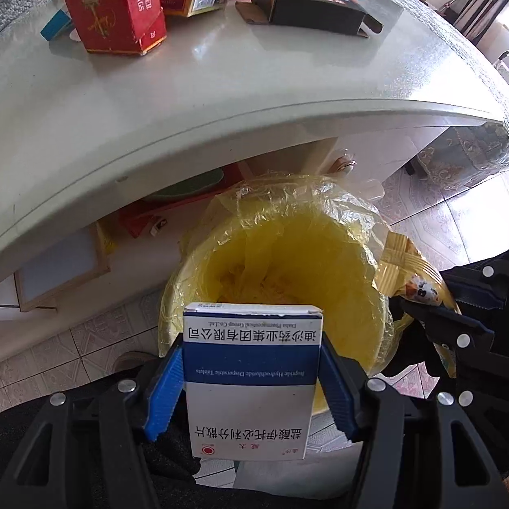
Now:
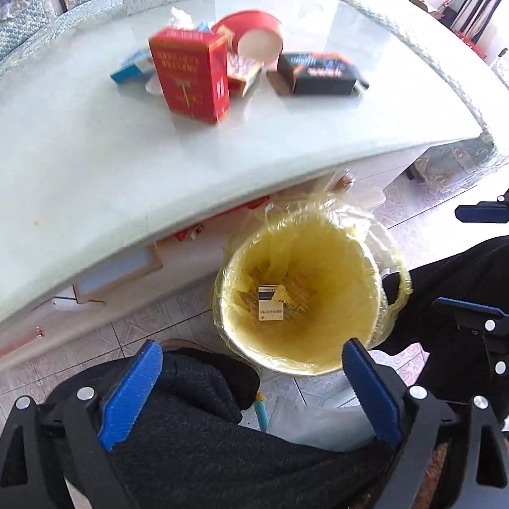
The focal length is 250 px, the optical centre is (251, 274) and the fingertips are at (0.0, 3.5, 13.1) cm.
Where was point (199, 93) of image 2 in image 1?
[111, 11]
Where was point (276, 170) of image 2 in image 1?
[237, 115]
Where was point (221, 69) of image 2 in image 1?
out of view
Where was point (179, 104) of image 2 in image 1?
[94, 35]
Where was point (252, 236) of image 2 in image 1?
[219, 230]
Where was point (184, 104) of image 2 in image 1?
[98, 33]
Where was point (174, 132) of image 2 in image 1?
[92, 75]
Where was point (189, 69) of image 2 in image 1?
out of view
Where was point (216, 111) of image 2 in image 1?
[137, 32]
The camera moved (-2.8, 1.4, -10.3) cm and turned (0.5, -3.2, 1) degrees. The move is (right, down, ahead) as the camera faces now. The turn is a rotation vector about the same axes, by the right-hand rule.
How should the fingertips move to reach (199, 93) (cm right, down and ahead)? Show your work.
Same point in image 1: (111, 11)
Lens distortion: too large to triangulate
Depth by eye ~ 16.4 cm
Right of the camera ~ -4.3 cm
Down from the camera ~ -15.0 cm
Offset = (right, down, depth) - fingertips = (-4.3, -15.0, 16.4) - (0.0, 3.5, 13.1) = (-4.3, -18.5, 3.3) cm
Between the fingers? no
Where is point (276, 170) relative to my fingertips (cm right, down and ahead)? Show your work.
Same point in image 1: (237, 115)
Lens distortion: too large to triangulate
Depth by eye ~ 20.0 cm
Right of the camera ~ 2.2 cm
Down from the camera ~ -8.9 cm
Offset = (right, down, depth) - fingertips = (2.2, -8.9, 20.0) - (0.0, 3.5, 13.1) = (2.2, -12.4, 6.9) cm
Between the fingers? no
